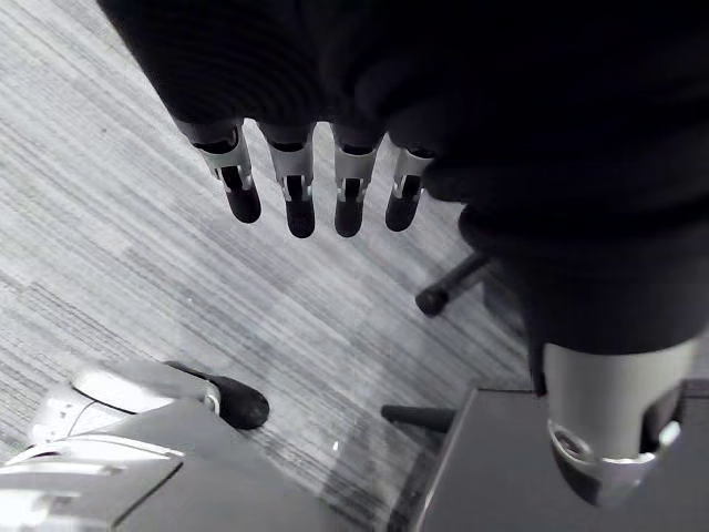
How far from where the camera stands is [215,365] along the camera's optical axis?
55.2cm

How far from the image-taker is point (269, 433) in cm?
56.7

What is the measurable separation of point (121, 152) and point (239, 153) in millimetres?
584

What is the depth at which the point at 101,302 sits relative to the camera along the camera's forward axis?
510mm

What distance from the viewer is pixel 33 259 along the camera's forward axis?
1.598 ft

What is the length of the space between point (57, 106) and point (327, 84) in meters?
0.712

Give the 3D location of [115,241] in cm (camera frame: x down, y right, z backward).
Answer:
(-5.7, -39.2, -53.0)

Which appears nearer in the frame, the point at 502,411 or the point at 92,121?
the point at 502,411

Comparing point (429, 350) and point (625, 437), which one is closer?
point (625, 437)

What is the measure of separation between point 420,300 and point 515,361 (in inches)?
11.84

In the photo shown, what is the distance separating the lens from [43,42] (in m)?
0.540

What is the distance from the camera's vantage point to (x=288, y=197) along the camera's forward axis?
6.61 inches

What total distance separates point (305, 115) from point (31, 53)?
2.505 feet

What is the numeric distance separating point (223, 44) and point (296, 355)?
58.4 cm

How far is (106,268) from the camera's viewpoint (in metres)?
0.519

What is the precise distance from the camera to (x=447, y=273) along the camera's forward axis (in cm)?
77.0

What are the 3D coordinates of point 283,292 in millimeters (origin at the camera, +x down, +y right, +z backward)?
(28, -148, -616)

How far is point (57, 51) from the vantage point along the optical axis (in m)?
0.546

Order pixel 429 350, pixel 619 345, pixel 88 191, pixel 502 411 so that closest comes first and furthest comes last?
pixel 619 345 → pixel 502 411 → pixel 88 191 → pixel 429 350

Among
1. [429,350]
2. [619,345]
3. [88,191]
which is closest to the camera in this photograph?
[619,345]

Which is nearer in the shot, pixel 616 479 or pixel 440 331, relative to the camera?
pixel 616 479

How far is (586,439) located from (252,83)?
3.90 inches

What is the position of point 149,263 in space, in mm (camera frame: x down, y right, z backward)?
(-23, -346, -541)
